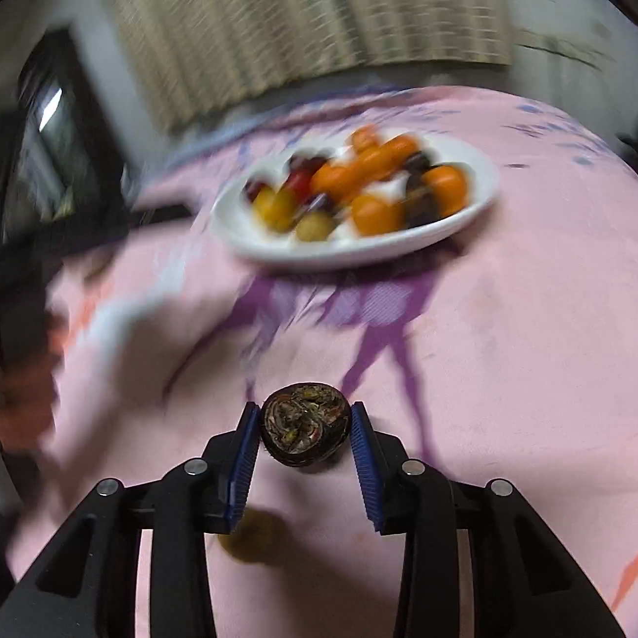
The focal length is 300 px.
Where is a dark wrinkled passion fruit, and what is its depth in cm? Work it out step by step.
Location: (305, 431)
Edge pixels: (262, 439), (350, 406)
Apparent size = √((350 − 262)² + (439 − 406)²) = 94 px
Physical size ≈ 3.7 cm
Distance = focal length × physical size ÷ apparent size = 300 × 3.7 ÷ 94 = 11.8 cm
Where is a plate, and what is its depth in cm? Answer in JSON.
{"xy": [475, 162], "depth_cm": 21.0}
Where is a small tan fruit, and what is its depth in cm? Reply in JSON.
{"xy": [249, 535], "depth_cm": 10.0}
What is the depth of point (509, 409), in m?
0.113
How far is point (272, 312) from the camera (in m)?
0.199
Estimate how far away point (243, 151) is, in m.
0.474
